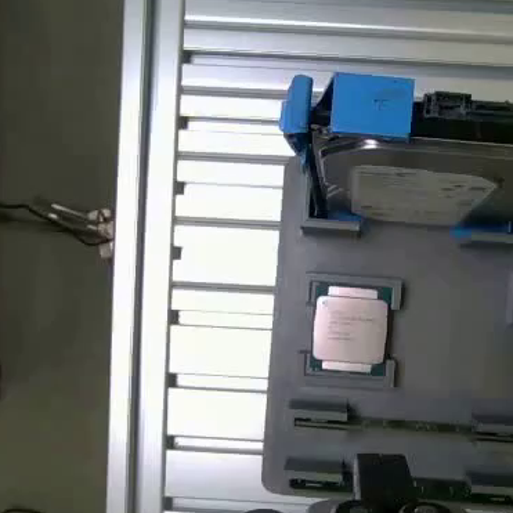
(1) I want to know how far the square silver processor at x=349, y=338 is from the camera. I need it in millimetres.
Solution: approximately 317 millimetres
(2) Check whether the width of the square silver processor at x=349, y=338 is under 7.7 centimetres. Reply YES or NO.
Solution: YES
